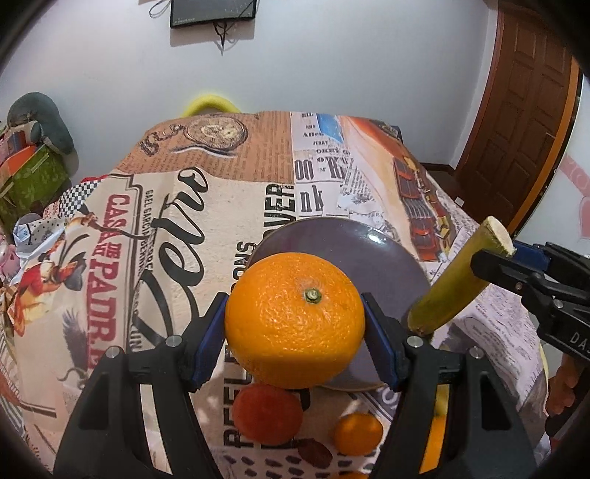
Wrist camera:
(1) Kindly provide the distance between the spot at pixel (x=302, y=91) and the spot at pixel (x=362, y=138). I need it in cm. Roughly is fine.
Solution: About 86 centimeters.
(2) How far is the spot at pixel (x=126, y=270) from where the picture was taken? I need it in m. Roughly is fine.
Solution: Approximately 0.20 meters.
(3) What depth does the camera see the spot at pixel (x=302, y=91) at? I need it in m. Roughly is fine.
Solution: It's 1.06 meters away.
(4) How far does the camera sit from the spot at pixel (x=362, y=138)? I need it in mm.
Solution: That's 438 millimeters.
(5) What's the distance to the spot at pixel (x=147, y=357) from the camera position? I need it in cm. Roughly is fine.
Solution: I'd estimate 6 centimeters.
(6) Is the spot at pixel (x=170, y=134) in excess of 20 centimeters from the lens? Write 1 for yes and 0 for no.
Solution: 1
